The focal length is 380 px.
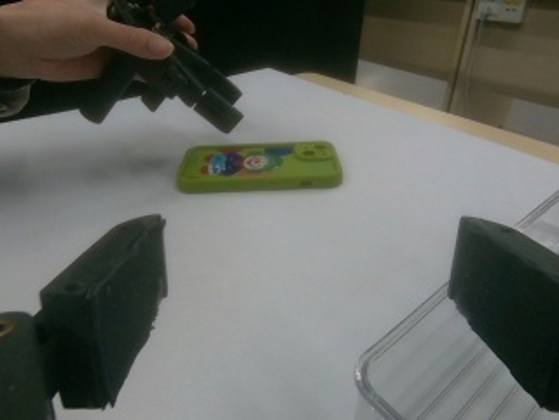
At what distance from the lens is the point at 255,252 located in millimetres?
272

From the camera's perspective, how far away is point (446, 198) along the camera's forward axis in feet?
1.07

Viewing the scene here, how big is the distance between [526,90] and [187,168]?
5.329 ft

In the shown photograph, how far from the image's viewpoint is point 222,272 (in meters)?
0.26

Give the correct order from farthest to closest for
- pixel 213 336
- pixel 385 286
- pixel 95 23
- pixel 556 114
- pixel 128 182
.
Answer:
pixel 556 114, pixel 128 182, pixel 95 23, pixel 385 286, pixel 213 336

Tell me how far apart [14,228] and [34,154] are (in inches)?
5.60

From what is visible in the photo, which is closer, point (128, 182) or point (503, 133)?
point (128, 182)

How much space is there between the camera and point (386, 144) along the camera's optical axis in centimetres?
41.9

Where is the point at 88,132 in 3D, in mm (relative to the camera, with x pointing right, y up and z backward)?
(-234, 95, -459)

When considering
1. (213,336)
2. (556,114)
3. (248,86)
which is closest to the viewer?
(213,336)

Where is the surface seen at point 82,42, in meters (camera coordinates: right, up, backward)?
(-0.154, 0.130, -0.293)

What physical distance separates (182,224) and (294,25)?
133.4 centimetres

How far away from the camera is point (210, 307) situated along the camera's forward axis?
0.23 metres

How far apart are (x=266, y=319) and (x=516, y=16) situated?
5.544ft

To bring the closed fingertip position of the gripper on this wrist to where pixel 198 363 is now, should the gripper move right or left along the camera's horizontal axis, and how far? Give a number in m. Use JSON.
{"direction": "left", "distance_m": 0.050}

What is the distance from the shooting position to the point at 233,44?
1.24 m

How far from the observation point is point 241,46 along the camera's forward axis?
1.27 meters

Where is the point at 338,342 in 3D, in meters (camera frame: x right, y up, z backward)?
(0.032, -0.072, -0.209)

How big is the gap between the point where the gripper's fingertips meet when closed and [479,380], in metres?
0.14

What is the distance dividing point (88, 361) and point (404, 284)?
8.44 inches

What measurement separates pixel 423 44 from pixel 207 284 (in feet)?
6.08

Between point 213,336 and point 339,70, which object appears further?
point 339,70

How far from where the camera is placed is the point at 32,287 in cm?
24.5

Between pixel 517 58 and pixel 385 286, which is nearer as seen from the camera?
pixel 385 286

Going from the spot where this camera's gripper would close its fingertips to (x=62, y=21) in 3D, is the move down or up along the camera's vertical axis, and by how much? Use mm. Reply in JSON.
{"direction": "up", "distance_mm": 149}

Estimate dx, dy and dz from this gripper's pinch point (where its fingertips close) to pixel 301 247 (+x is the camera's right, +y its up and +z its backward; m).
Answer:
(0.009, -0.021, -0.164)

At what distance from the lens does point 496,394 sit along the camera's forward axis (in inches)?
7.17
